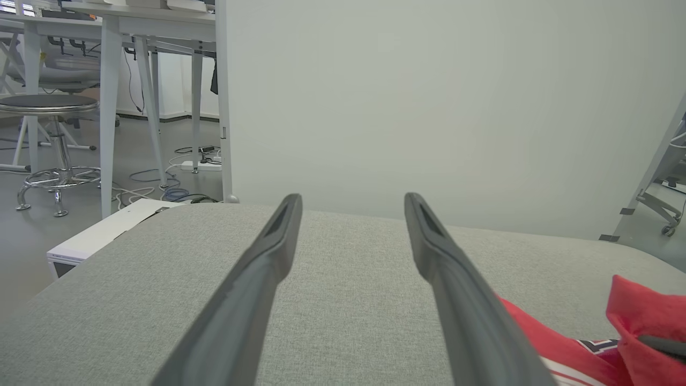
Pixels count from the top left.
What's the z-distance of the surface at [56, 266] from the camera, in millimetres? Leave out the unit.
627
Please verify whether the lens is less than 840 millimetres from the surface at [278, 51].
yep
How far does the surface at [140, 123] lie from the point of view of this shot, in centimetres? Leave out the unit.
276
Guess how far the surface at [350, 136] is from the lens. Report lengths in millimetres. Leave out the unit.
721
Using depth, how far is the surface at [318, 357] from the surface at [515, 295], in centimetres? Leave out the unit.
28
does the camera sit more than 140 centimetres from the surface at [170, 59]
yep
